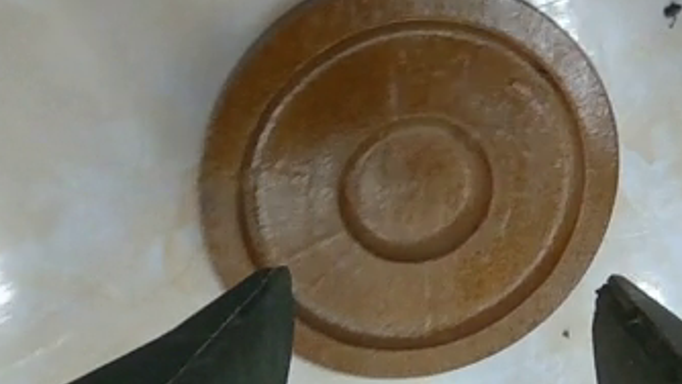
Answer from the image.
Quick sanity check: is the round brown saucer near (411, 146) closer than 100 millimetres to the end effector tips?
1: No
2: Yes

2: Yes

